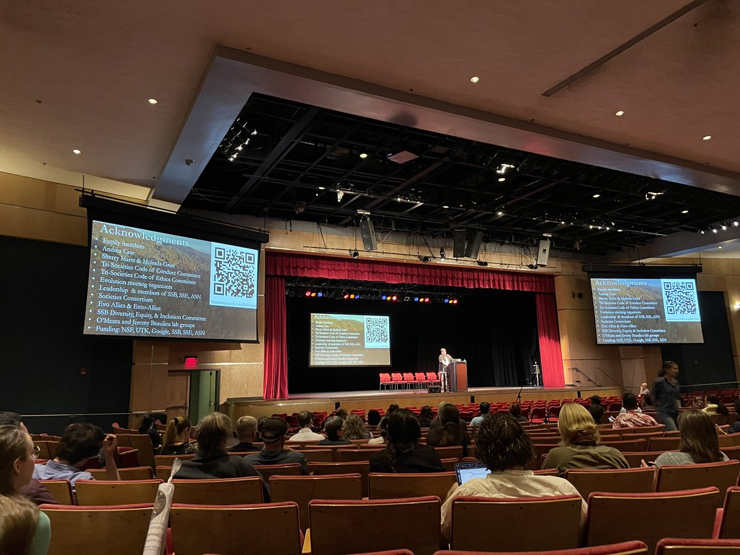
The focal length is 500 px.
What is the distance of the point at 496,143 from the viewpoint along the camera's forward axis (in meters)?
7.64

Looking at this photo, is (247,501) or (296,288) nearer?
(247,501)

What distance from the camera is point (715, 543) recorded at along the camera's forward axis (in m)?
1.37

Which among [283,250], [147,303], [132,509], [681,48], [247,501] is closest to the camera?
[132,509]

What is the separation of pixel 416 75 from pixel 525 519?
533cm

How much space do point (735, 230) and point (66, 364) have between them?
642 inches

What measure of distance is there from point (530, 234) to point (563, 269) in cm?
233

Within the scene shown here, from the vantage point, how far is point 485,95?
6539 mm

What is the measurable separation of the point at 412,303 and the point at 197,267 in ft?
40.7

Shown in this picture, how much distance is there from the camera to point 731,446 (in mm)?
4316

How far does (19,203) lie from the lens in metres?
8.77

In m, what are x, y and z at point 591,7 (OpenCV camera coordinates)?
(2.14, -2.62, 4.88)

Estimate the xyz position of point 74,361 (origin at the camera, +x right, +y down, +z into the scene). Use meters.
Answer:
(-5.25, 1.49, 8.94)

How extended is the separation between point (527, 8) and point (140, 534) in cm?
523

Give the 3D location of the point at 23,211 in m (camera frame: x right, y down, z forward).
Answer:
(-6.04, -1.16, 8.79)

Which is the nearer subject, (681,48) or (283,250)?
(681,48)

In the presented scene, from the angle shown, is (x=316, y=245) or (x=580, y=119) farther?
(x=316, y=245)

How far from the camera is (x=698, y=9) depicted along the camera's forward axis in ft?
16.1

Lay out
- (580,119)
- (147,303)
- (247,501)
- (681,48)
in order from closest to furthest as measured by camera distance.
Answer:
(247,501) → (681,48) → (580,119) → (147,303)

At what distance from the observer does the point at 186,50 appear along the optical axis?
18.0ft

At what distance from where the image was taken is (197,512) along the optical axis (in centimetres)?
201

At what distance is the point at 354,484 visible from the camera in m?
2.69

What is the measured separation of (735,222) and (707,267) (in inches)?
190
